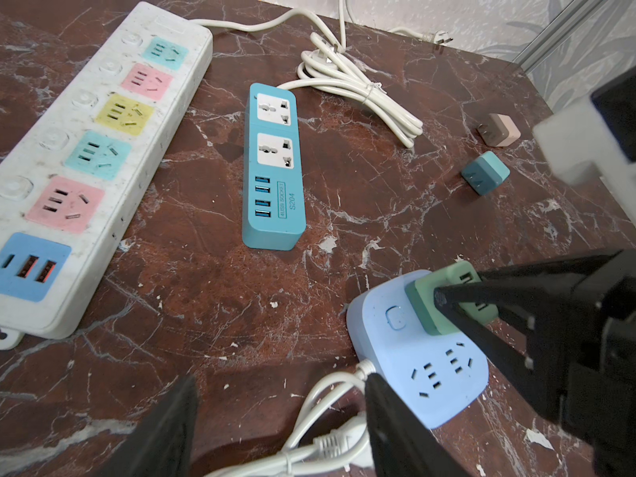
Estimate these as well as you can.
camera fixed. does the long white power strip seen at <10, 269> move left or right to get centred horizontally?
Answer: Right
Considering only up and down in the image, which one takes the gripper away from the teal power strip seen at <273, 186>?
Answer: Down
In the picture, does the path from the long white power strip seen at <10, 269> to the teal power strip seen at <273, 186> go down or up?
Answer: Up
The green charger plug is the goal: which vertical direction on screen gets the teal power strip seen at <273, 186> there?
Answer: Down
Horizontally in the image, is the green charger plug on the left or the right of the teal power strip seen at <273, 186>?
Answer: Right
If the teal power strip seen at <273, 186> is the reference, is the long white power strip seen at <10, 269> closer to the camera or farther away?
Answer: Closer
